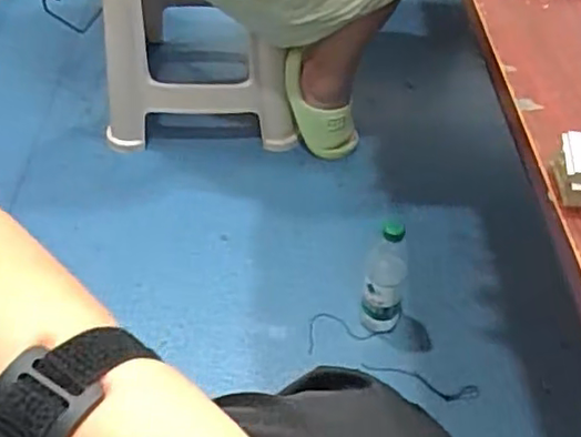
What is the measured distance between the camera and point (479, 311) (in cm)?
119.3

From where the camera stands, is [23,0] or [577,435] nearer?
[577,435]

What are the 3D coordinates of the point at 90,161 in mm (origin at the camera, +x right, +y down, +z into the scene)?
(-412, -123, 1465)

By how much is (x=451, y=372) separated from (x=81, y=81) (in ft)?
3.235

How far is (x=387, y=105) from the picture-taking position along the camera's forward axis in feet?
5.916

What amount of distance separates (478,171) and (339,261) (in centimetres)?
63.4

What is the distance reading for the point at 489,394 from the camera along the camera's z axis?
1080 mm

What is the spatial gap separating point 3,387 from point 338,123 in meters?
1.151

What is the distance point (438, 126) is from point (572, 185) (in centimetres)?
146.8

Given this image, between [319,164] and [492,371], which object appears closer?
[492,371]

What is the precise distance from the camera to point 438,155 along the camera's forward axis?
1.740 metres

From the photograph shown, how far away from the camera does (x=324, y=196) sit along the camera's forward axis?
136.2 centimetres

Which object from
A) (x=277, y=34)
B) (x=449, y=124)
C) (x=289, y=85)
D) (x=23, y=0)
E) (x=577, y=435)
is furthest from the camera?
(x=449, y=124)

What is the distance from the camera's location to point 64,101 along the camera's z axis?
61.48 inches

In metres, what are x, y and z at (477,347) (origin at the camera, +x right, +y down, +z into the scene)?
(0.315, 0.217, 1.141)

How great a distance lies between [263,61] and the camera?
1.256 m

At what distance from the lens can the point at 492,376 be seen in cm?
110.0

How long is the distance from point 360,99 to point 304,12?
765 mm

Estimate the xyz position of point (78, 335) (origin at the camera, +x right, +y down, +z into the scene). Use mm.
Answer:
(-78, 43, 270)

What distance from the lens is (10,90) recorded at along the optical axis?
1.586 metres

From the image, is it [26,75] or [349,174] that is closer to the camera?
[349,174]

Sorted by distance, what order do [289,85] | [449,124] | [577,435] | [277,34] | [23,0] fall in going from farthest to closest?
[449,124], [23,0], [289,85], [277,34], [577,435]

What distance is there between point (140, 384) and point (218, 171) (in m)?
1.148
